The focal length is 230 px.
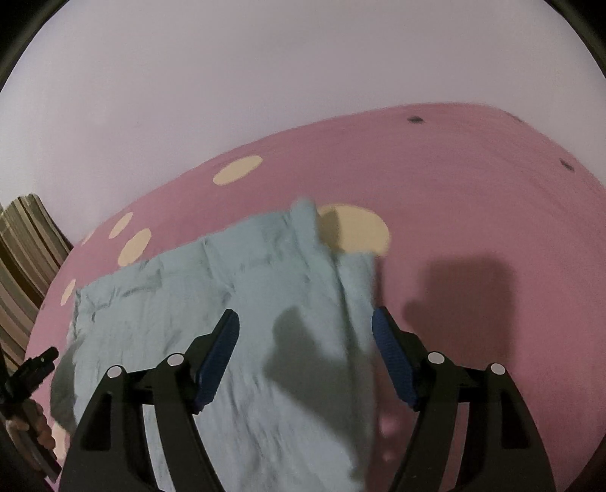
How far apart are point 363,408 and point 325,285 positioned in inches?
3.69

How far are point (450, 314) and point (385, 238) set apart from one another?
0.098 metres

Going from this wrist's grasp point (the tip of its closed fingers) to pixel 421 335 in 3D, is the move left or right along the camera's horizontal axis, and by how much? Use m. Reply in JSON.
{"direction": "right", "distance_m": 0.085}

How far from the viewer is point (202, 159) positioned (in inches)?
21.13

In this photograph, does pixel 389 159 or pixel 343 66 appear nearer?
pixel 389 159

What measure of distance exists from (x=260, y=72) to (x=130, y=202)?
22.68 inches

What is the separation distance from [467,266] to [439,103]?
0.555 metres

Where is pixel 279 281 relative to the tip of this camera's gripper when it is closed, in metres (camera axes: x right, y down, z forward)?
(-0.025, -0.012, 0.058)

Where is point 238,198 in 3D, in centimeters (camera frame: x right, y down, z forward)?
(-10.9, -8.5, 34.2)

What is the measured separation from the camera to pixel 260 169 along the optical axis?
0.387m

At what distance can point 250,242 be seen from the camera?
0.214m

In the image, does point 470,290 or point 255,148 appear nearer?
point 470,290

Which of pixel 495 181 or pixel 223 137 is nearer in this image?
pixel 495 181

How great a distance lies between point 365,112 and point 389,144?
8.69 inches

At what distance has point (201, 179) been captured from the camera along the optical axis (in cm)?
45.4

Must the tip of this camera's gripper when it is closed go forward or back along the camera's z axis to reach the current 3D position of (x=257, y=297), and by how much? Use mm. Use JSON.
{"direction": "forward", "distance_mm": 54}

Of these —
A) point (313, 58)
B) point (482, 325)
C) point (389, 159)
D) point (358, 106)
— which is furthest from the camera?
point (358, 106)

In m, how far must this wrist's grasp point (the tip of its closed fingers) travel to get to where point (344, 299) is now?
0.043

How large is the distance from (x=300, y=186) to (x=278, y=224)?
11.5 cm

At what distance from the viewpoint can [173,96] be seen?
0.399 m

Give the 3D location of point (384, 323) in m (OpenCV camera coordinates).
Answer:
(0.035, 0.032, 0.095)

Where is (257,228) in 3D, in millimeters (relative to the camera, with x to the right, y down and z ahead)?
(-49, -23, 218)

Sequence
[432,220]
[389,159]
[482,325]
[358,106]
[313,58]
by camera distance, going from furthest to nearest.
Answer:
[358,106] → [313,58] → [389,159] → [432,220] → [482,325]

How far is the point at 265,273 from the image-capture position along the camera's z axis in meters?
0.195

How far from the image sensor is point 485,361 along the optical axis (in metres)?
0.117

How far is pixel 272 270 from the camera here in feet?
0.639

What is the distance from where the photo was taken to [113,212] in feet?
1.945
